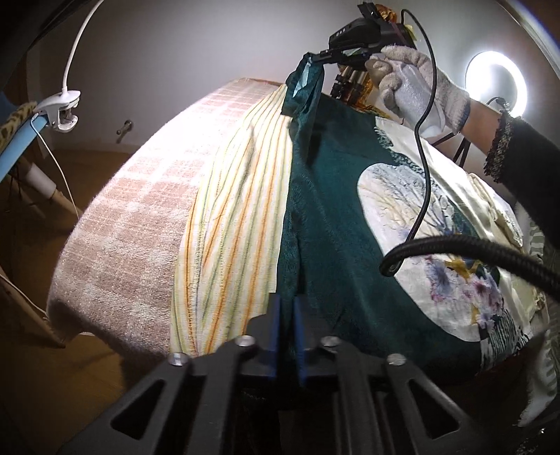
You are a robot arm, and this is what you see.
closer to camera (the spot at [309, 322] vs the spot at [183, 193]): The spot at [309, 322].
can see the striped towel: Yes.
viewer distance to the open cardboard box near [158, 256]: Open cardboard box not found.
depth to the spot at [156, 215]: 14.8cm.
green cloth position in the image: [329, 217]
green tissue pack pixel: Green tissue pack not visible.
